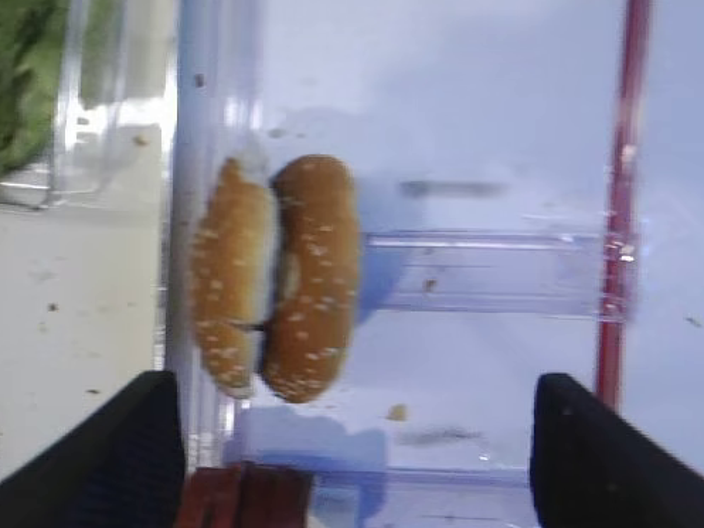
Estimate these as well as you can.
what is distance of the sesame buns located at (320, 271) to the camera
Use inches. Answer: Its depth is about 8.8 in.
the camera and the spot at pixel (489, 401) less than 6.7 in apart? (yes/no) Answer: no
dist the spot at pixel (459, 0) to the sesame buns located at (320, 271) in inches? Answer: Just about 5.8 in.
